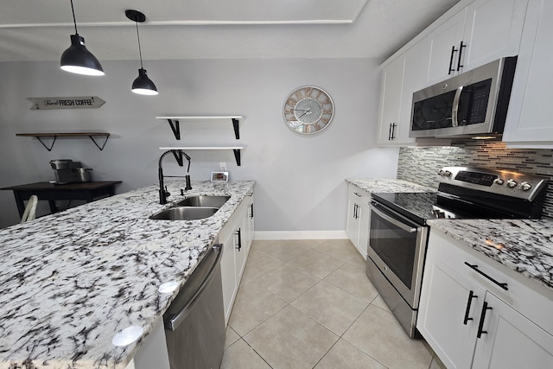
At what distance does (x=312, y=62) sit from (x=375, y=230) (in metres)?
2.10

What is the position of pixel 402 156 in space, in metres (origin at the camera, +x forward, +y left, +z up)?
(2.74, -1.65, 0.36)

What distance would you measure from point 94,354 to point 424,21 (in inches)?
110

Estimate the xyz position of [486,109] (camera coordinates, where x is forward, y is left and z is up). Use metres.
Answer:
(1.21, -1.22, 0.44)

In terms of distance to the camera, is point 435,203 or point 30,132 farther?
point 30,132

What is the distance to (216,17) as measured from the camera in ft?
5.85

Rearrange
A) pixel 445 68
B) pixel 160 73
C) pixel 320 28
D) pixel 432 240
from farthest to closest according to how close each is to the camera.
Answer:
pixel 160 73, pixel 320 28, pixel 445 68, pixel 432 240

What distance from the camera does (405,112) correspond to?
2.08m

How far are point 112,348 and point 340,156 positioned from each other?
9.04ft

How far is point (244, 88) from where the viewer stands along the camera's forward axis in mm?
2656

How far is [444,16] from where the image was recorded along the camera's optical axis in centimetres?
155

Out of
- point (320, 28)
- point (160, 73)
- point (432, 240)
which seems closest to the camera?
point (432, 240)

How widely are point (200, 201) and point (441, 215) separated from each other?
1953 millimetres

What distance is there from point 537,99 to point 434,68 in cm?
83

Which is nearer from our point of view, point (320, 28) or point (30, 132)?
point (320, 28)

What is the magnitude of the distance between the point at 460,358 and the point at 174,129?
10.5ft

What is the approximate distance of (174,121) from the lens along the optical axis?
8.79 feet

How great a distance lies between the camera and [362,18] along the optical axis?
1809 millimetres

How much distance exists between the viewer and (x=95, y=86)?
265cm

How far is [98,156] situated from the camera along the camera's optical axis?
2.80m

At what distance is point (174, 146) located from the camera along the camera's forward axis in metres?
2.77

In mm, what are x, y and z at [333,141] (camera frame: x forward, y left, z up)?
(2783, -753, 575)

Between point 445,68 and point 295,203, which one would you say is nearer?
point 445,68
